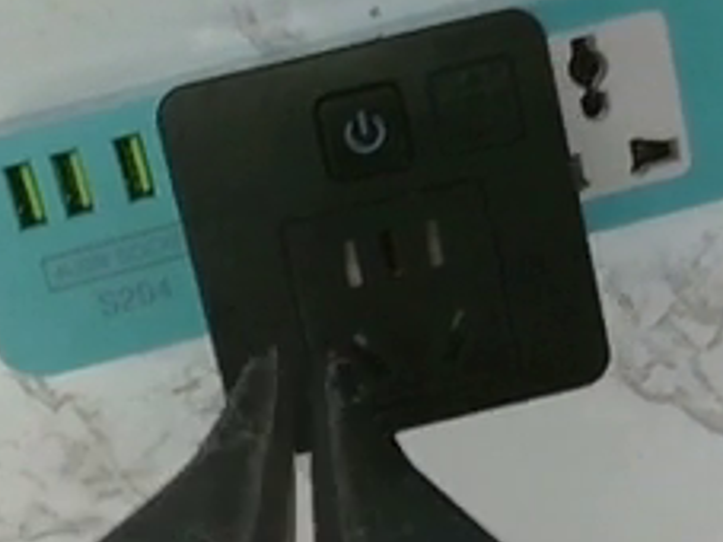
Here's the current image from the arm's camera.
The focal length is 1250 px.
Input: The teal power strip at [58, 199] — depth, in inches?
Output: The camera is 9.5 inches from the teal power strip at [58, 199].
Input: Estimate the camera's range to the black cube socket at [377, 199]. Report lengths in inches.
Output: Depth: 7.3 inches.
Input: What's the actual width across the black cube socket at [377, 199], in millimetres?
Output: It measures about 57 millimetres.
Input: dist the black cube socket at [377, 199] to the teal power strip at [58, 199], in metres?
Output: Straight line: 0.082 metres.
